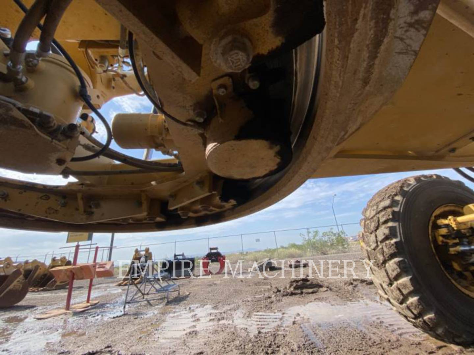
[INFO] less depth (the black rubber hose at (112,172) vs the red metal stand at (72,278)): The black rubber hose.
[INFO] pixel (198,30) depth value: 71 cm.
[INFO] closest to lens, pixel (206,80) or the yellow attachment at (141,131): Pixel (206,80).
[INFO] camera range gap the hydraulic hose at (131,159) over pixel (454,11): 57 cm.
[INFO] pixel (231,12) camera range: 68 cm.
